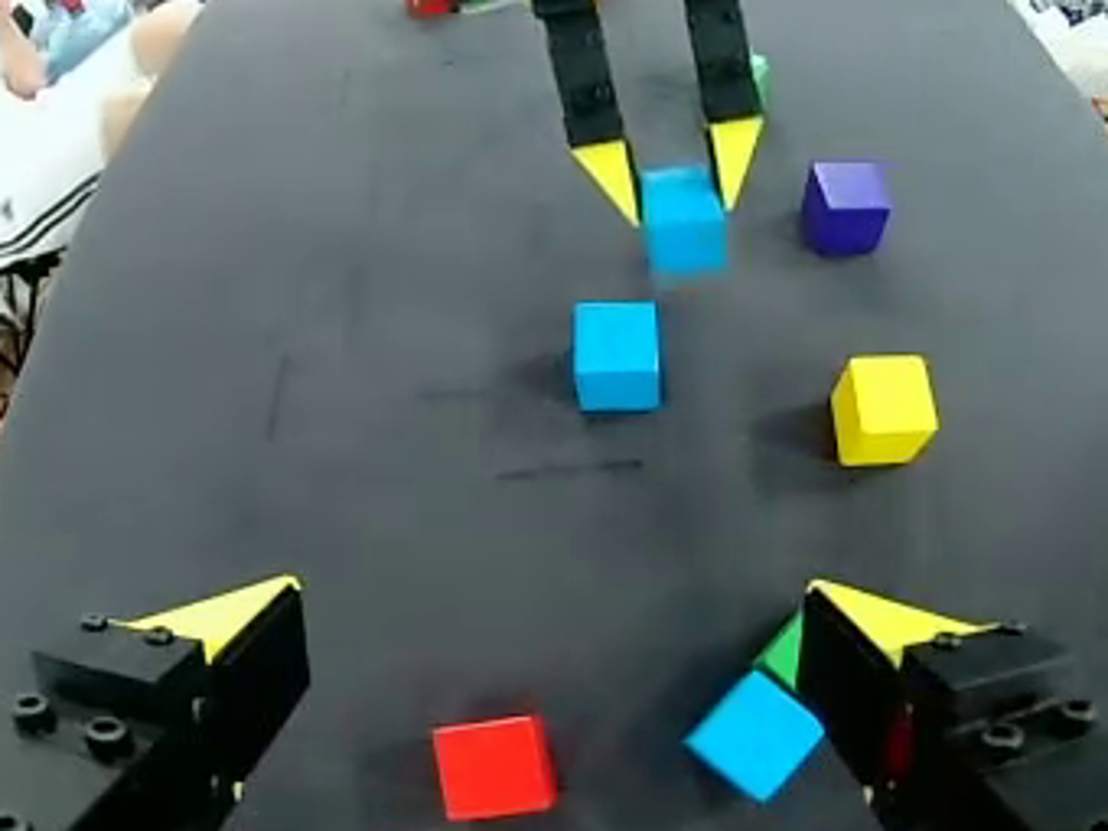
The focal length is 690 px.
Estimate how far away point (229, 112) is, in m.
0.412
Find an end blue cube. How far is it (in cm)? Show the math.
Location: (682, 203)
Edges: (684, 167), (684, 275)
Span in the image = 275 - 167 = 108 px
True span ≈ 4.3 cm
Distance from the camera = focal length · true span / span in the image = 690 · 4.3 / 108 = 27.5 cm
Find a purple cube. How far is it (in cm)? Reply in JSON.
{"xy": [848, 203], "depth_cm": 27.3}
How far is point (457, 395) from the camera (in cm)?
27.7
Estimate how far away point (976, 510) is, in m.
0.224
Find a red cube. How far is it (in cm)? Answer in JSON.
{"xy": [493, 764], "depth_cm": 17.3}
